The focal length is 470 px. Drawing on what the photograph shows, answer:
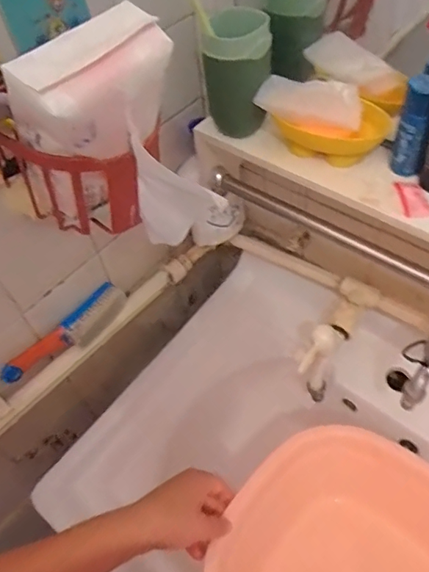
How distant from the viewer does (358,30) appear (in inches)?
24.28

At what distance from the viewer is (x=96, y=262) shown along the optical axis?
615 mm

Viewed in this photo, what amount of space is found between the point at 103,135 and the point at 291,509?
0.49m

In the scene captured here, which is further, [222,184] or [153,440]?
[153,440]

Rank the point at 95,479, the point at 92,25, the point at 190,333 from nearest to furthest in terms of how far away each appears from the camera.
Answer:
the point at 92,25, the point at 95,479, the point at 190,333

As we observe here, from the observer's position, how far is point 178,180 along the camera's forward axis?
0.36 meters

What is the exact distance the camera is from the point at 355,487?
58.3 cm

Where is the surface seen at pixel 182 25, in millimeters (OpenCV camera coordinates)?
(-38, -301, 515)

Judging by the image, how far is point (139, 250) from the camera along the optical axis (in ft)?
2.21

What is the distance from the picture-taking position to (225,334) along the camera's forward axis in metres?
0.75

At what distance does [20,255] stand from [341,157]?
0.35 meters

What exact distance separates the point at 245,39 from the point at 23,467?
636 millimetres

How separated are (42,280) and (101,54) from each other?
1.031 feet

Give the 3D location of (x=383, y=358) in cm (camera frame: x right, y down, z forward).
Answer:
(24.9, 10.5, 68.7)

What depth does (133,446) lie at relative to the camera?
26.33 inches

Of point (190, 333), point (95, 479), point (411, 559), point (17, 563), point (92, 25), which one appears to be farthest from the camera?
point (190, 333)

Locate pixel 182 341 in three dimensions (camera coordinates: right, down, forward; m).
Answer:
(-0.046, 0.080, 0.736)

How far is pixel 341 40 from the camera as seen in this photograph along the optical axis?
0.49 meters

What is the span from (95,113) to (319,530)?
1.725 ft

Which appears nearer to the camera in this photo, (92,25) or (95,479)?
(92,25)

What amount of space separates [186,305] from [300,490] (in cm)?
40.1

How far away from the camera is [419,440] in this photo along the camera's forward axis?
0.65 metres

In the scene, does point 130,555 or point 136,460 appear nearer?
point 130,555
